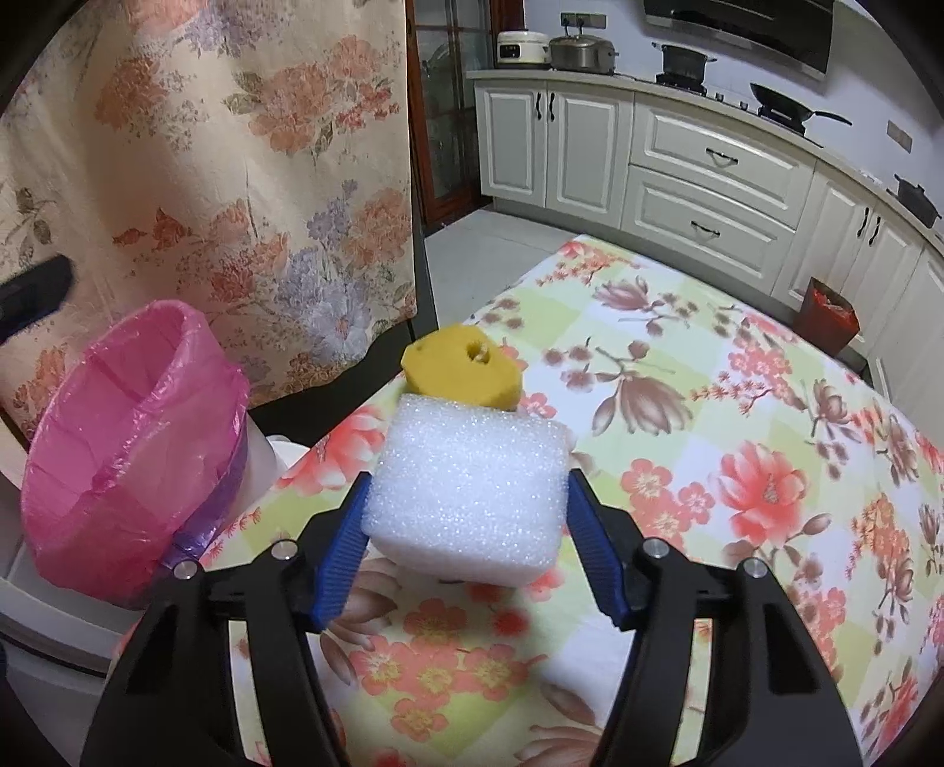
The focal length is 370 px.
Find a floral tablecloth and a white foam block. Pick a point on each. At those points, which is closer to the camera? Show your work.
Floral tablecloth: pixel (738, 461), depth ≈ 17.9 cm
White foam block: pixel (472, 490), depth ≈ 10.7 cm
Comparison: 10.7 < 17.9
Closer to the camera: white foam block
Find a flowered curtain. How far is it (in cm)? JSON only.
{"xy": [236, 148], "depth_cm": 24.2}
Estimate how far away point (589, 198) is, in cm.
138.9
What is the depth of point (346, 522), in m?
0.087
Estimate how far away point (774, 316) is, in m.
1.131
